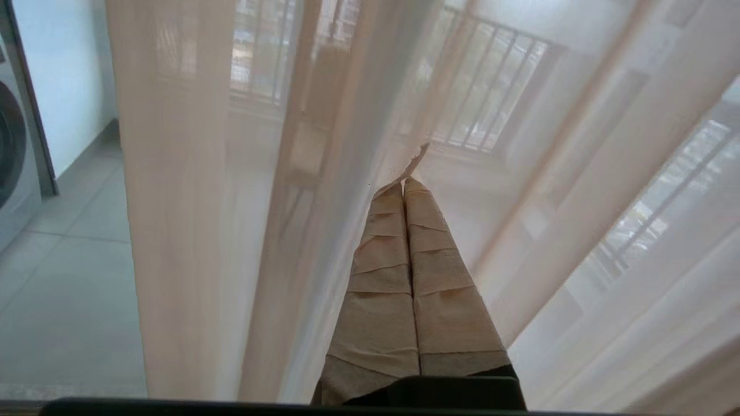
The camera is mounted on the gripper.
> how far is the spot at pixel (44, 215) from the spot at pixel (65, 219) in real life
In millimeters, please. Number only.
67
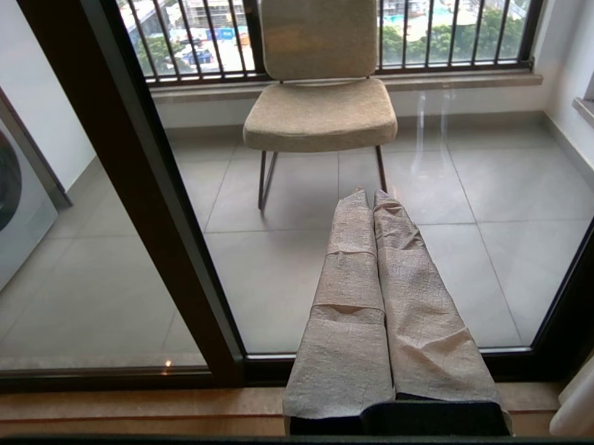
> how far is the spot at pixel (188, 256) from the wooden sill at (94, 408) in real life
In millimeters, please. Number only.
654
